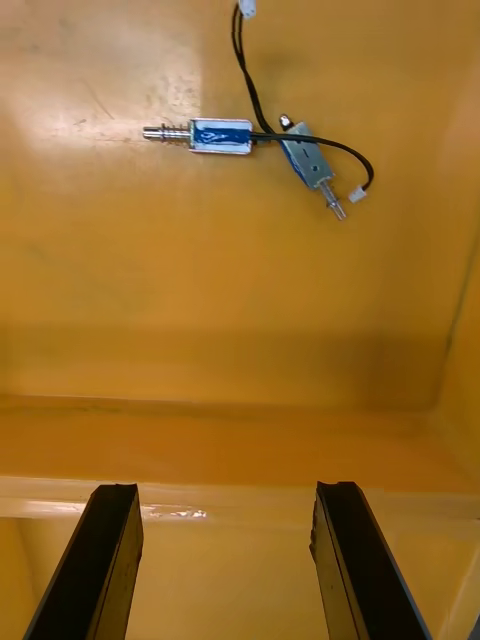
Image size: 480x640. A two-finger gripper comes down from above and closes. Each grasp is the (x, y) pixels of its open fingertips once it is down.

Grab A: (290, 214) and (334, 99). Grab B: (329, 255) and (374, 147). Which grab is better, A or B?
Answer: A

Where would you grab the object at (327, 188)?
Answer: [[258, 181], [321, 96]]

